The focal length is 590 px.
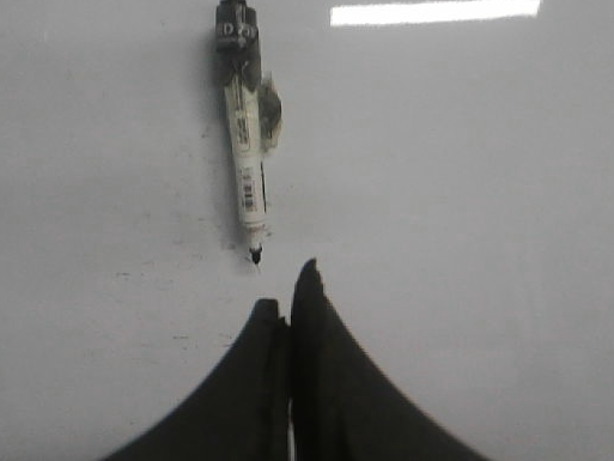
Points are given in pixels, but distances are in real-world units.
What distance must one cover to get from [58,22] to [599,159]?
0.959 feet

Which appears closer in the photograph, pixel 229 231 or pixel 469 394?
pixel 229 231

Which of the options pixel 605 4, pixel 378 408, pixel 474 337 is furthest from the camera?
pixel 474 337

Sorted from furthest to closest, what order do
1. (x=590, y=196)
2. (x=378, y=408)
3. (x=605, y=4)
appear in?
(x=590, y=196)
(x=605, y=4)
(x=378, y=408)

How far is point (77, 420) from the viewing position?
0.37 meters

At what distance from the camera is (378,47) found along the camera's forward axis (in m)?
0.30

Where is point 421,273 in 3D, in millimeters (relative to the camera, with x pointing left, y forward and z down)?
(-66, 342, 25)

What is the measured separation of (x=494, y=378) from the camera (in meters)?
0.36

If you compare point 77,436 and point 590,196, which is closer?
point 590,196

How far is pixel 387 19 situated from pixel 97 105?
157 mm

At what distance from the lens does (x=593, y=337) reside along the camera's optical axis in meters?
0.36

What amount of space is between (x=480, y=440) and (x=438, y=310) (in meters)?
0.09

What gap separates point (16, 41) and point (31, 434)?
0.23 meters

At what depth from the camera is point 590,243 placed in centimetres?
33.8

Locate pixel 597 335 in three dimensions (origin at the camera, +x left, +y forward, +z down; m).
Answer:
(-0.172, 0.357, 0.062)

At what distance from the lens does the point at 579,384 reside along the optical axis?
0.37 meters

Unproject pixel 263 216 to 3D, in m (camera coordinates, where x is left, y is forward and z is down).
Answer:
(0.023, 0.307, -0.008)

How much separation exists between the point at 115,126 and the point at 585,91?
248 mm

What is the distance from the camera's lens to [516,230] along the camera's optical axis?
1.098 feet

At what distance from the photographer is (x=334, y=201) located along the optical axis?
32.7cm

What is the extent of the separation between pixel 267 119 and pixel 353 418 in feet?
0.78

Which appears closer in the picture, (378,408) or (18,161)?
(378,408)

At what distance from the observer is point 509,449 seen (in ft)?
1.25
